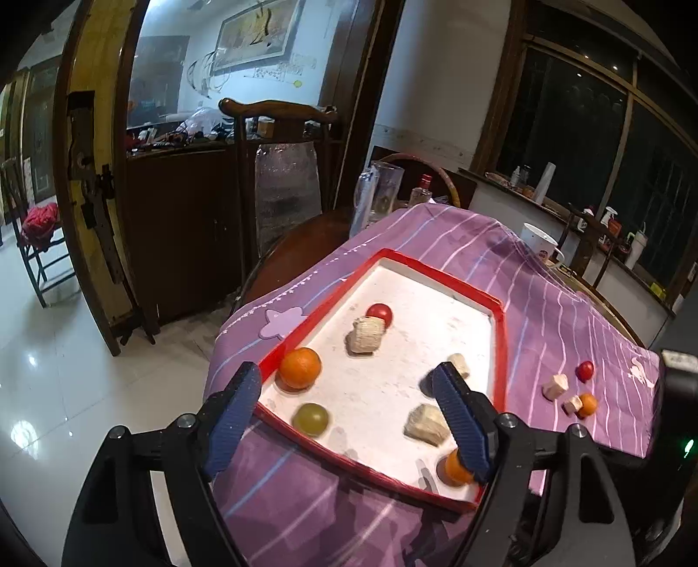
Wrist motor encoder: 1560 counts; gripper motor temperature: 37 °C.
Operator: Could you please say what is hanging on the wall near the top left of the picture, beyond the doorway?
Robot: It is a framed picture.
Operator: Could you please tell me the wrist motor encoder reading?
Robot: 1560 counts
Operator: Which is farther away in this picture, pixel <268, 349> or the green fruit located at <311, 418>?
Robot: pixel <268, 349>
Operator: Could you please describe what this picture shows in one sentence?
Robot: A two-fingered gripper is over a red-rimmed white tray holding small fruits and pale chunks, on a table with a purple striped cloth in a home.
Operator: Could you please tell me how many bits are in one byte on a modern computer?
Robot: Eight bits
Operator: Of pixel <402, 223> and pixel <347, 124>, is the latter farther from the camera? Yes or no?
Robot: Yes.
Operator: Which is more close to camera, pixel <473, 378> or pixel <152, 196>?
Robot: pixel <473, 378>
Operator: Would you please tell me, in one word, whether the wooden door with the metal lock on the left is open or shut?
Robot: Open
